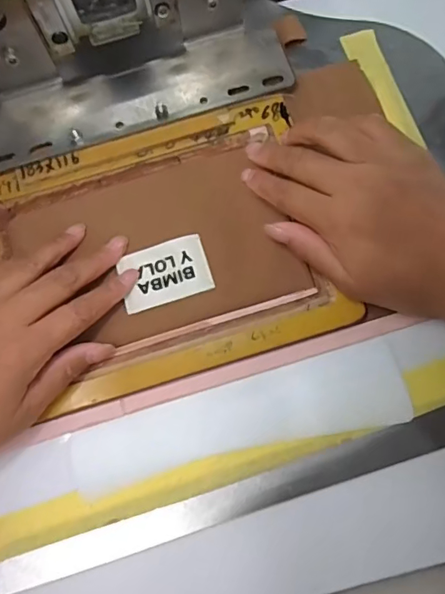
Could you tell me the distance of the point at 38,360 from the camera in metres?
0.27

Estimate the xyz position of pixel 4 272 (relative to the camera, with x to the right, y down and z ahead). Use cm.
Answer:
(-12.8, -1.4, 28.4)

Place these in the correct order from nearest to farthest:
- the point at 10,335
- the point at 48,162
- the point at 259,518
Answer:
the point at 10,335
the point at 259,518
the point at 48,162

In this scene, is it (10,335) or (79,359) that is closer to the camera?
(10,335)

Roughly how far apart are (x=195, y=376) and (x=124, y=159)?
15.7cm

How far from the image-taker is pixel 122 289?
1.001 ft

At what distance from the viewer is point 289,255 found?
311 millimetres

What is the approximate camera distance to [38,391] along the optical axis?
0.899 ft

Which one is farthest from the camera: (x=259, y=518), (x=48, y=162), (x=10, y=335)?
(x=48, y=162)

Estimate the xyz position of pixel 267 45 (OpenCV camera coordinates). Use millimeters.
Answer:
(32, -179, 344)

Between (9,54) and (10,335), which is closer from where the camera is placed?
(10,335)

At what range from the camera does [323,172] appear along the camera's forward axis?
0.28 meters

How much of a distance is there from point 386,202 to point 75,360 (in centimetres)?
19.9

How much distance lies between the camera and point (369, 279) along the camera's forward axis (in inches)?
10.84

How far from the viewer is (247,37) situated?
1.137 ft

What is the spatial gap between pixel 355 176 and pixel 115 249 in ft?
0.51

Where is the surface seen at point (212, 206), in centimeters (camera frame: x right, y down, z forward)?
(-0.7, -6.1, 32.7)

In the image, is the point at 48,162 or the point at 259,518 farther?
the point at 48,162

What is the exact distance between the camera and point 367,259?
27.1 centimetres

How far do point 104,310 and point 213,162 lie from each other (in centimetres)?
12.7

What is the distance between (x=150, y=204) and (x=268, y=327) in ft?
0.39

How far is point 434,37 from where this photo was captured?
0.35m

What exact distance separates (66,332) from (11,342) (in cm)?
3.0
